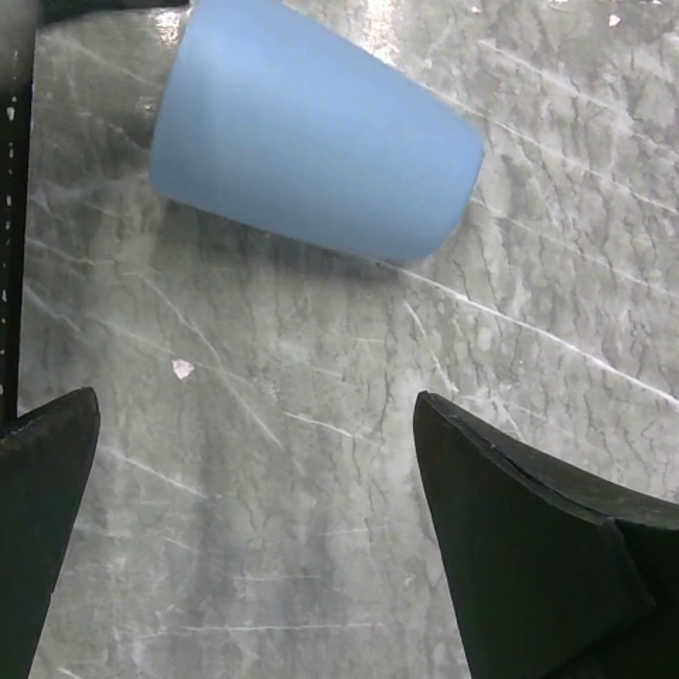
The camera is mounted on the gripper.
**Question:** fingertips to the light-blue cup located at (292, 135) under 2 inches?
**Answer:** no

